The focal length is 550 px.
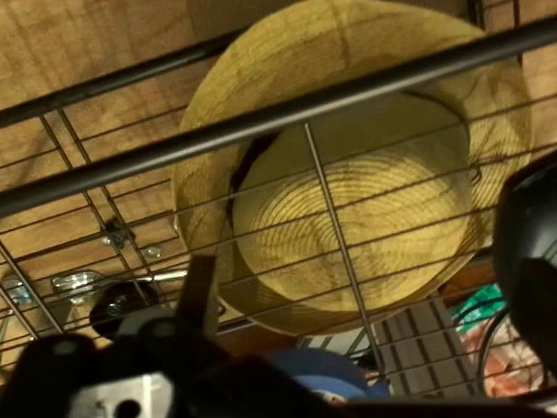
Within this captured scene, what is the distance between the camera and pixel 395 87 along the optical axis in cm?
28.1

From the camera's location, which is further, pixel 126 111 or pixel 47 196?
pixel 126 111

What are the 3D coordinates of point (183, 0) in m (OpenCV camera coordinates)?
(-0.094, -0.205, 0.543)

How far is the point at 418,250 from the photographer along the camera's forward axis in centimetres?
41.4

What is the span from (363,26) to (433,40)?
0.179 ft

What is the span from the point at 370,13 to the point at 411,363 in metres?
0.33

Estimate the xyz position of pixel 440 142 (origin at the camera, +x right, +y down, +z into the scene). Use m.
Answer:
(0.118, -0.048, 0.408)

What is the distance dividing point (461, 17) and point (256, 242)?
0.34 m

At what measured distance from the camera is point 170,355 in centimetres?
10.6

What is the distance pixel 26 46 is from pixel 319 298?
0.39 m

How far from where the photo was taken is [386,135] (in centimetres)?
40.3

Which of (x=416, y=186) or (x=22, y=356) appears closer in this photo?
(x=22, y=356)

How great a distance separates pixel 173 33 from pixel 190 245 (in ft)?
0.75

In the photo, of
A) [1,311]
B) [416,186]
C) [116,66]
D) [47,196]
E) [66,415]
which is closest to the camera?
[66,415]

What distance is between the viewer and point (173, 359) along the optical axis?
10.4 cm

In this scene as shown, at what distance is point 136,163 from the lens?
28.9 centimetres

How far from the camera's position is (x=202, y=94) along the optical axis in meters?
0.43

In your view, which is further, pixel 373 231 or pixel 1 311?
pixel 1 311

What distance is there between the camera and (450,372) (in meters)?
0.55

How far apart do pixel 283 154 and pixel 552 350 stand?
1.017 feet

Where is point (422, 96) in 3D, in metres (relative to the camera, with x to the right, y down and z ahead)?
(0.113, -0.088, 0.440)

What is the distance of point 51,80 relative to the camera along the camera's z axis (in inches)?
22.48

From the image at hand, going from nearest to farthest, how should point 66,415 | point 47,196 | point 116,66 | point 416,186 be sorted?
point 66,415 → point 47,196 → point 416,186 → point 116,66
